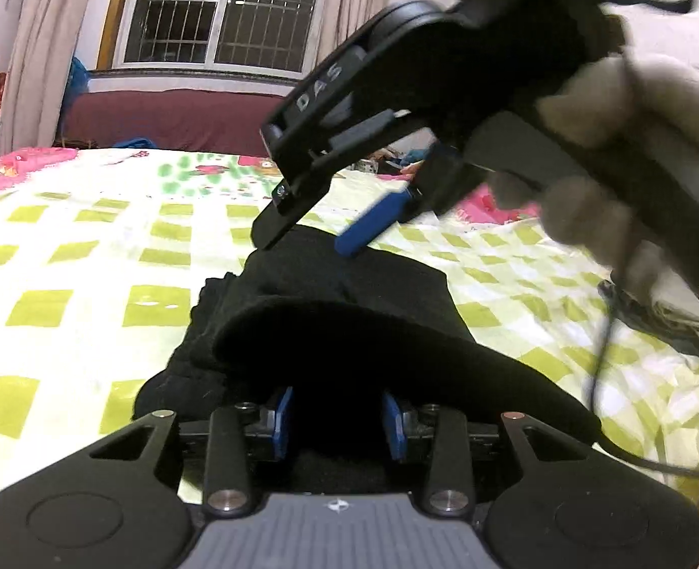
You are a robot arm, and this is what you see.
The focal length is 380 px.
Measured from the camera, the farther of the spot at [67, 380] and the spot at [171, 245] is the spot at [171, 245].
Measured from the camera, the farther of the spot at [497, 328] and the spot at [161, 21] is the spot at [161, 21].
Measured from the camera, the farther of the spot at [589, 362] and the spot at [151, 434] is the spot at [589, 362].
The depth at the spot at [150, 304] is 28.0 cm.
